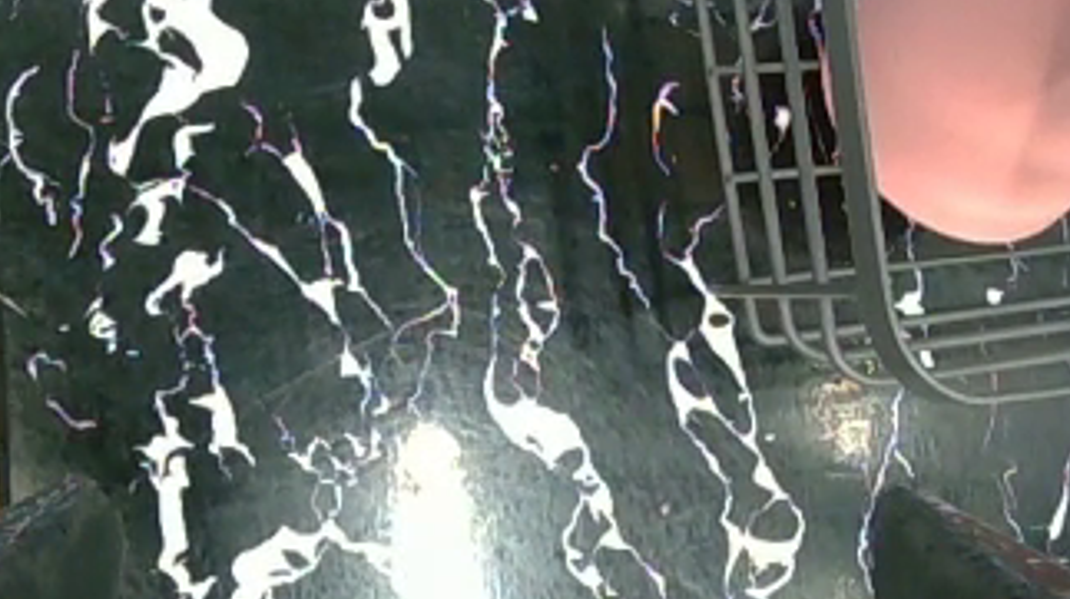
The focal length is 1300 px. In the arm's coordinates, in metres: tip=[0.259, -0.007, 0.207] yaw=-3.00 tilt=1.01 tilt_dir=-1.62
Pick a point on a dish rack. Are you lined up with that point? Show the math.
Dish rack: at (1055, 319)
Where the gripper would land if lowered vertically: (284, 504)
Offset right in the image ≈ 0.244 m
Offset up in the image ≈ 0.062 m
Image right, in the arm's axes = (cos(yaw), sin(yaw)) = (cos(-3.00), sin(-3.00)) = (-0.990, -0.141)
Image up, in the arm's axes = (-sin(yaw), cos(yaw)) = (0.141, -0.990)
Move = offset right · image right + offset up · image up = 0.244 · (-0.990, -0.141) + 0.062 · (0.141, -0.990) = (-0.233, -0.096) m
New position = tip + move = (0.259, -0.007) + (-0.233, -0.096) = (0.026, -0.103) m
Distance to move = √((-0.233)² + (-0.096)²) = 0.252 m
Lined up (within 0.02 m)? 0.252 ≥ 0.02, so no
